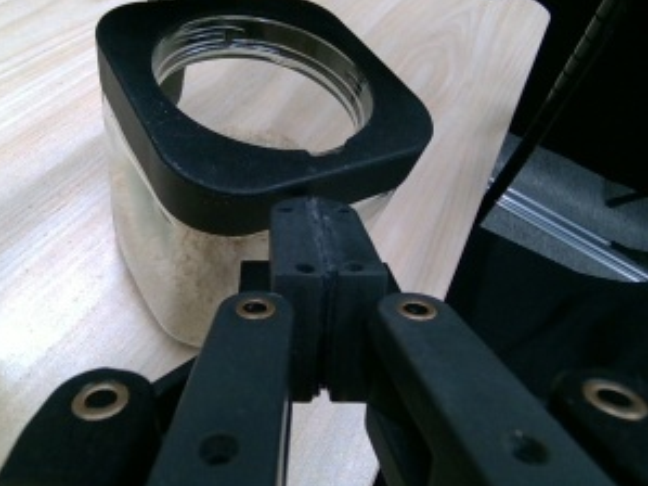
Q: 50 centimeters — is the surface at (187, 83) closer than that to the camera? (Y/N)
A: Y.
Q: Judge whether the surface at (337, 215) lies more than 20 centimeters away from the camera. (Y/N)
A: N.
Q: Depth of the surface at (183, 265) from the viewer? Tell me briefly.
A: Depth: 11.5 centimeters.
